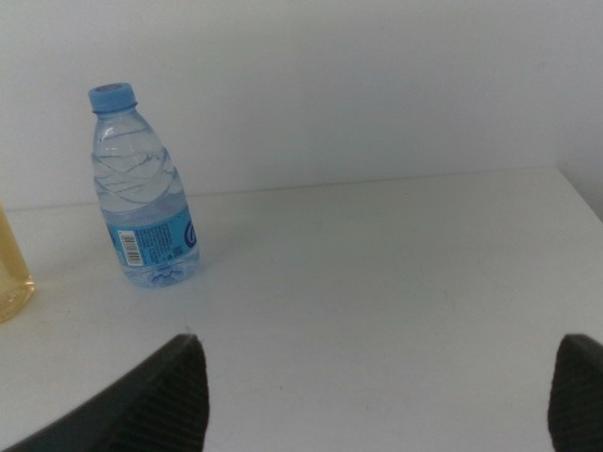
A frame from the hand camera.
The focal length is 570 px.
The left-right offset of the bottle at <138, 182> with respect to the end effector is 17.0 cm to the left.
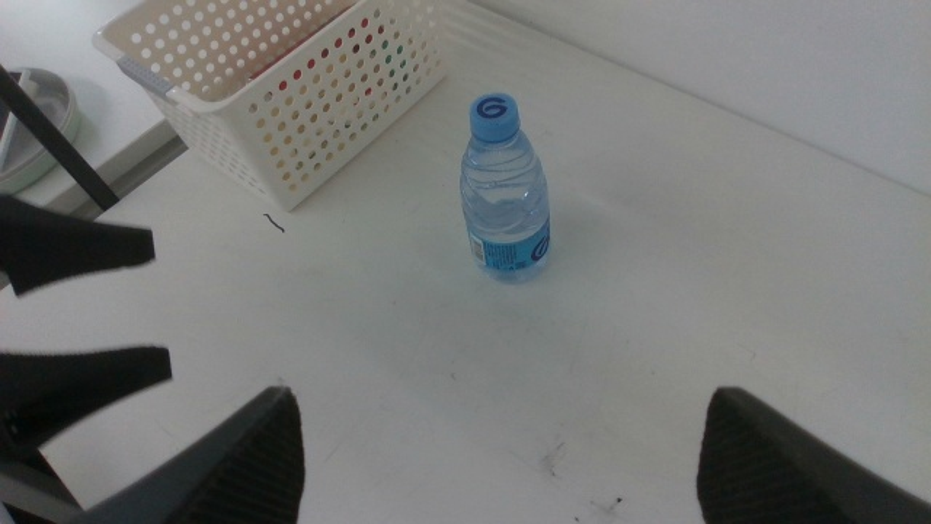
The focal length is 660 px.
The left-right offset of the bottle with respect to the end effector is 1.8 cm to the right.
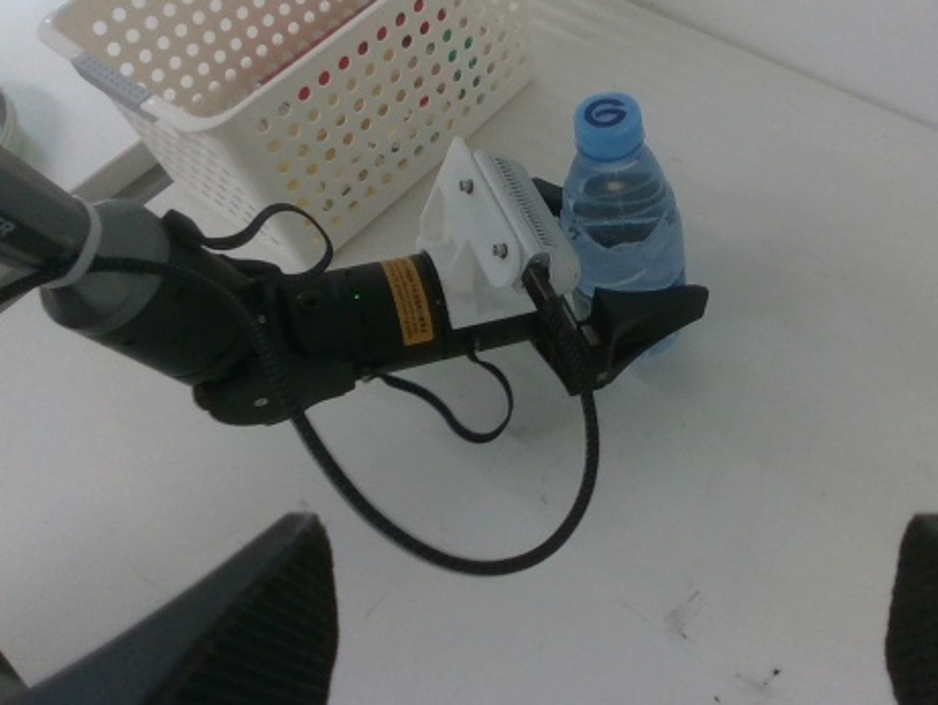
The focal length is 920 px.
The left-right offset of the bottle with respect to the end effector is 2.3 cm to the right.
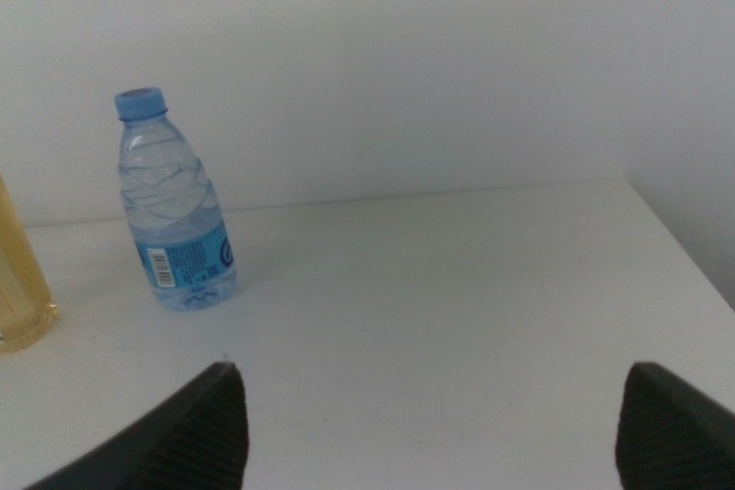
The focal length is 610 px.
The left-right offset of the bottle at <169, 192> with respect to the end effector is 17.1 cm to the left.
